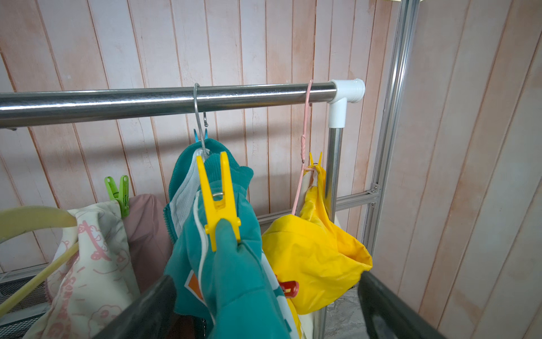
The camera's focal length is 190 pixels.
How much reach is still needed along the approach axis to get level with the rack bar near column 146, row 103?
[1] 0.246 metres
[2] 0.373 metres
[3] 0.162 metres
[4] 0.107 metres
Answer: 4
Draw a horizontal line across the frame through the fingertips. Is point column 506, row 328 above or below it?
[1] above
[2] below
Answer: 2
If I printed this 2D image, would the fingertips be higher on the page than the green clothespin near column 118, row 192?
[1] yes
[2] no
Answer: 2
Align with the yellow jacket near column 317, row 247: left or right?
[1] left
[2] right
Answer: 2
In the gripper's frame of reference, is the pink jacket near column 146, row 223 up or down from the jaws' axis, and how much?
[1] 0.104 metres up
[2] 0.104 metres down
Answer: 2
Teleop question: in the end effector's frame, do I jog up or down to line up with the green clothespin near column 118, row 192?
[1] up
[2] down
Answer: 2
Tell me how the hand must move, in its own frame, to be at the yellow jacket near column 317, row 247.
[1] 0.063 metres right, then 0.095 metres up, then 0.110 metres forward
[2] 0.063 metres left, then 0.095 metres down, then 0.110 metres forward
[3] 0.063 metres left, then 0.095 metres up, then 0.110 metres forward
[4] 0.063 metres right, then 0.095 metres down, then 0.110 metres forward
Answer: 4
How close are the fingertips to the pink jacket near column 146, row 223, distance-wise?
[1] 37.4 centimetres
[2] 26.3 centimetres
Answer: 2
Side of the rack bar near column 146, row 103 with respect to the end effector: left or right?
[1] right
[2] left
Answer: 2
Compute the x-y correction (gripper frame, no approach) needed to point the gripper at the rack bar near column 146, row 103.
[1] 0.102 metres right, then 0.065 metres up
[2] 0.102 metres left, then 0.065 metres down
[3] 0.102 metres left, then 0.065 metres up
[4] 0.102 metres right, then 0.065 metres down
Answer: 3
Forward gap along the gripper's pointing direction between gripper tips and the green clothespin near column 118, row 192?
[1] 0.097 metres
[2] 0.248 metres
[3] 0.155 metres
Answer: 3
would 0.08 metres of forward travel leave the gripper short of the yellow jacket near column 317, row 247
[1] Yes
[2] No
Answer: 1
